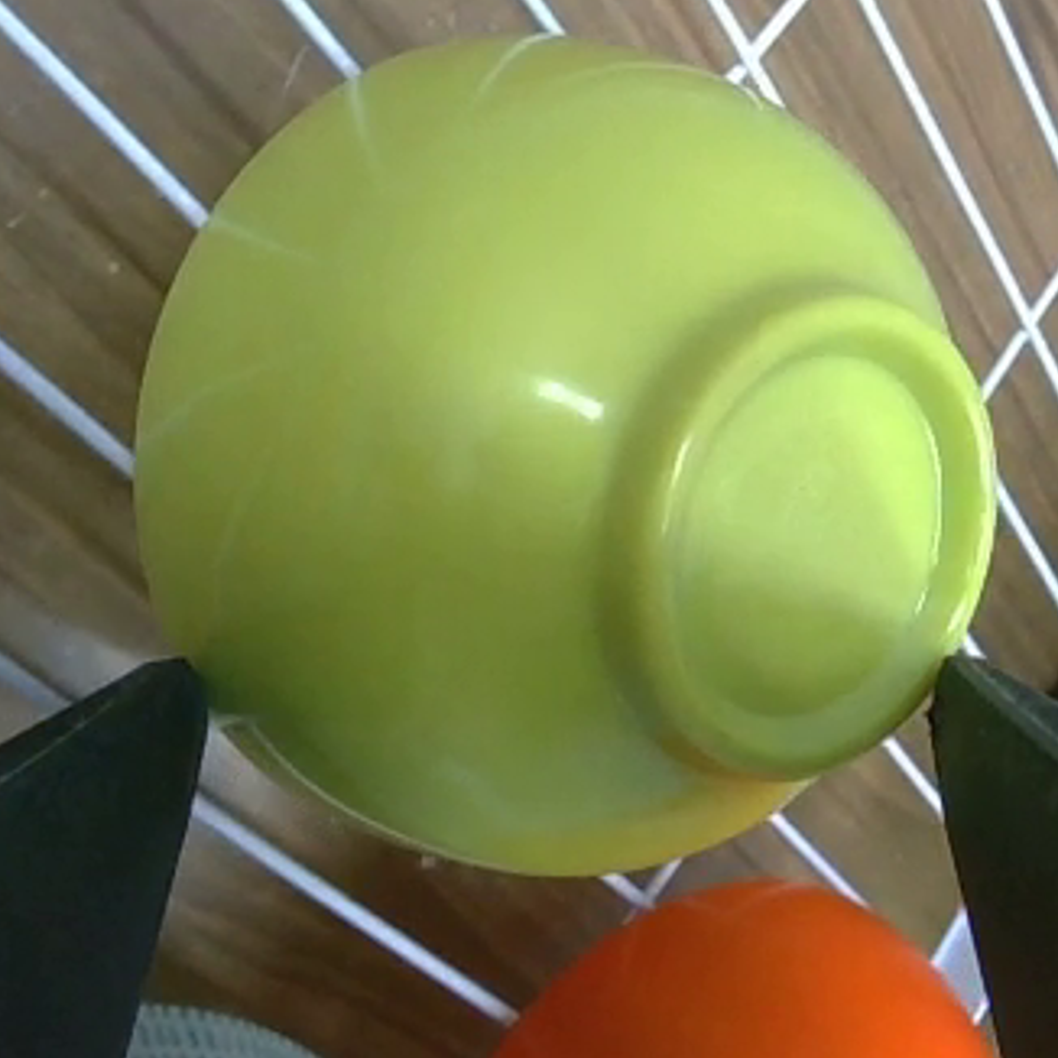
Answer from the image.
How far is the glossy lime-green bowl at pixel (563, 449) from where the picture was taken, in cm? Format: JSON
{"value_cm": 11.5}
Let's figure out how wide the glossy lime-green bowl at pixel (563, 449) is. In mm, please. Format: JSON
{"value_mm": 90}
